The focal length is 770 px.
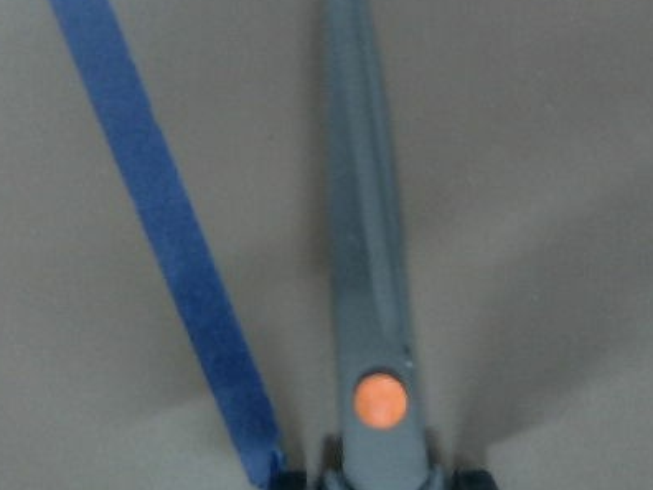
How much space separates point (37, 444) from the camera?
0.151m

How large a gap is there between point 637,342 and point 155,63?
10.7cm

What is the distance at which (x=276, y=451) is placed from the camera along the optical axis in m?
0.153

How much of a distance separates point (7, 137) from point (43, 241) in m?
0.020

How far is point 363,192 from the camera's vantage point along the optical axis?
14.2cm

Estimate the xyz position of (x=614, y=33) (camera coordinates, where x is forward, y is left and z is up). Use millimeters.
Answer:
(142, -53, 39)

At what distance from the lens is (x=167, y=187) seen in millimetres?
144

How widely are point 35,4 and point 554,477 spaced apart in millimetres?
136

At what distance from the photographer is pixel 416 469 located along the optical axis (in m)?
0.147

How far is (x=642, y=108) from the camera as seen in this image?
0.475 ft

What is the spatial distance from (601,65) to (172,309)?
93 mm

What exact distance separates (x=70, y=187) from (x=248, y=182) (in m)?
0.033

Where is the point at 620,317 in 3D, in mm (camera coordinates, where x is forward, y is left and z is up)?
(151, -58, -14)

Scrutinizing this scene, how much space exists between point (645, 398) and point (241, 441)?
0.082 meters

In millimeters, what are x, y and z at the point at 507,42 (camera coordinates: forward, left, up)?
(142, -33, 38)

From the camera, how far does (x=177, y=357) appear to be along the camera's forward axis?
0.149m

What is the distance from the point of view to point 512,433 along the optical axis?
0.155m

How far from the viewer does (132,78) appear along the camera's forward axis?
0.459ft
